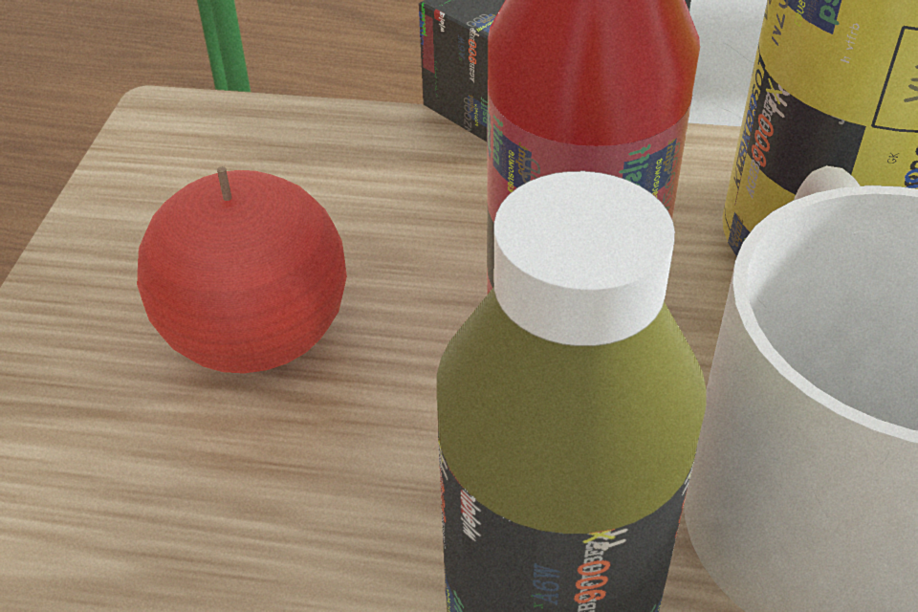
<question>i need the depth for the bottle at pixel 568,408</question>
<answer>0.184m.</answer>
<question>Give the 3D distance separating the bottle at pixel 568,408 and the mug at pixel 794,450.</question>
<answer>0.067m.</answer>
<question>does the mug at pixel 794,450 exceed 0.1m in distance from the camera</question>
<answer>Yes.</answer>
